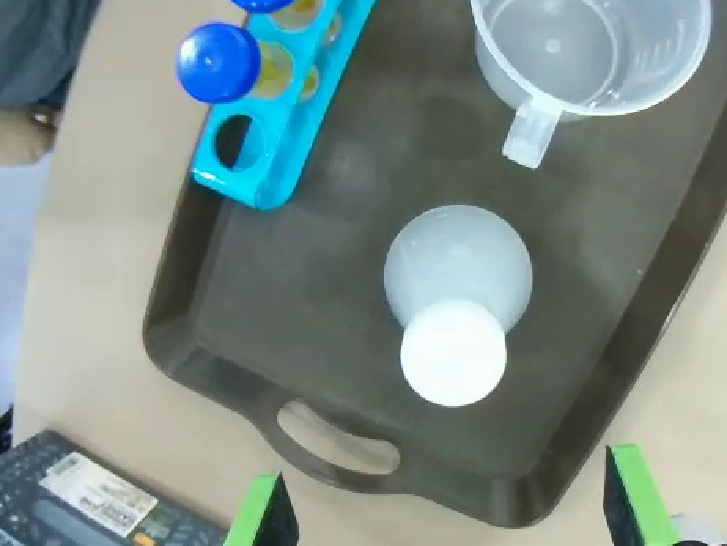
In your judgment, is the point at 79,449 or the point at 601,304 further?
the point at 79,449

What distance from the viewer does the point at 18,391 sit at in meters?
0.423

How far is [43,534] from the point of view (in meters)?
0.315

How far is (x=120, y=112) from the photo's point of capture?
35.3 centimetres

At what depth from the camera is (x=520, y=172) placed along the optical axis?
314mm

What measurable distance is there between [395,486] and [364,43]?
0.270 meters

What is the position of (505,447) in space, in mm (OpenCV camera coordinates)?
(92, 113, 352)

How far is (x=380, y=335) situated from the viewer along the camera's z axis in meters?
0.350

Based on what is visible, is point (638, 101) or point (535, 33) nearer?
point (638, 101)

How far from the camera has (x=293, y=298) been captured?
1.165ft

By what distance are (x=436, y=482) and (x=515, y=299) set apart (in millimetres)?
145

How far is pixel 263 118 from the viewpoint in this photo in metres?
0.275

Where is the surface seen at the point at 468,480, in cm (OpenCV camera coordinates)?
(6.8, 13.6, 35.4)

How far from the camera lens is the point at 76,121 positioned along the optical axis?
361 mm

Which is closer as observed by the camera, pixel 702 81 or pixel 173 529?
pixel 702 81

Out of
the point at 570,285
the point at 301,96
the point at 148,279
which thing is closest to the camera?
the point at 301,96

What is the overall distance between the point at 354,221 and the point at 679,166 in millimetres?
195

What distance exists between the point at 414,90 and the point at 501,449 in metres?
0.230

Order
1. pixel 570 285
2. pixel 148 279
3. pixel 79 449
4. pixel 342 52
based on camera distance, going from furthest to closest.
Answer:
pixel 79 449, pixel 148 279, pixel 570 285, pixel 342 52

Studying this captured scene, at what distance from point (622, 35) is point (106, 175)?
338 millimetres

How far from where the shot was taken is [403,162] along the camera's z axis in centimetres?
32.5

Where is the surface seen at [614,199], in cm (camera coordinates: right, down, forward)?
(14.4, -4.5, 30.7)

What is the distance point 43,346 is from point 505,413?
354 mm
